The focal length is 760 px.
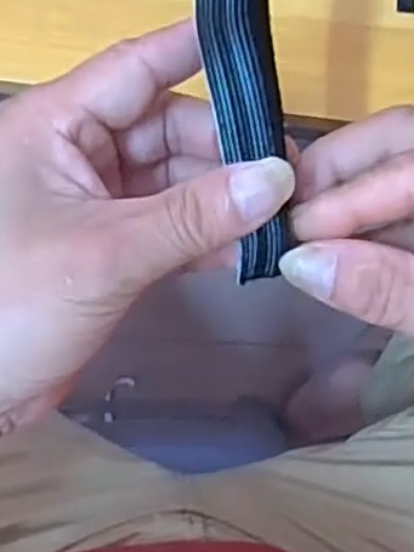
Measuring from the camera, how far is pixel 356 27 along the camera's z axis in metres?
0.379

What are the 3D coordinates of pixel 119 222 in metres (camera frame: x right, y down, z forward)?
(-0.025, -0.015, 0.218)

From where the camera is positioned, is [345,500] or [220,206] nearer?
[220,206]

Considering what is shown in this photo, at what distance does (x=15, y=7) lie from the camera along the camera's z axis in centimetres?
36.8

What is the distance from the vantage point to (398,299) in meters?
0.219

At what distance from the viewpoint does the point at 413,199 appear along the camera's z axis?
8.54 inches

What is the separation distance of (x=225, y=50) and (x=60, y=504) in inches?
10.74

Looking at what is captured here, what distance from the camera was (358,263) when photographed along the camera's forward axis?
0.732 ft

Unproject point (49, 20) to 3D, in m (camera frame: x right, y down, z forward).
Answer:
(-0.075, -0.121, 0.366)

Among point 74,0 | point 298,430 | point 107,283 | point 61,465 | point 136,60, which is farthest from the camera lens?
point 298,430

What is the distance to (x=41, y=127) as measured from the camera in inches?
8.77

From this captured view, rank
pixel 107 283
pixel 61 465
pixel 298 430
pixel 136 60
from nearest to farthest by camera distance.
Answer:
1. pixel 107 283
2. pixel 136 60
3. pixel 61 465
4. pixel 298 430

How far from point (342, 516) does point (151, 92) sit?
285mm

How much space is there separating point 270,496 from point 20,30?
11.03 inches

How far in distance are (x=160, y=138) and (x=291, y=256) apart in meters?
0.063

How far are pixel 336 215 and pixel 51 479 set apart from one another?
0.841 feet

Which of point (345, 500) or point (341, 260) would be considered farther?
point (345, 500)

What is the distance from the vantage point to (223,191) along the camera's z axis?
222mm

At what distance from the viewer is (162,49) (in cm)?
23.6

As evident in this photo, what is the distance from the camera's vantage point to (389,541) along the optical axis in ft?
1.362

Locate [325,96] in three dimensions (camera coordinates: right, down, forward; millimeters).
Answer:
(58, -88, 370)

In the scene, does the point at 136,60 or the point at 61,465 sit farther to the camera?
the point at 61,465
